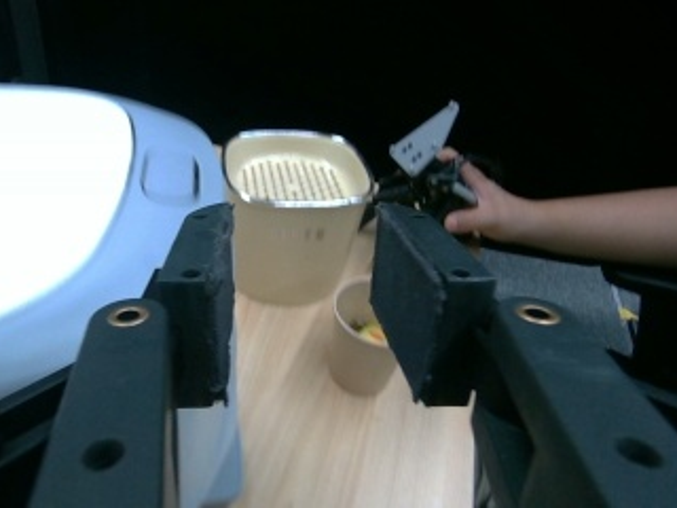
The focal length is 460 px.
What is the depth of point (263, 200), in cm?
39.5
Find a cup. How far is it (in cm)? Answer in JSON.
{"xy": [360, 356], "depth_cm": 36.5}
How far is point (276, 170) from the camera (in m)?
0.49
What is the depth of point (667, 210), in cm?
47.7
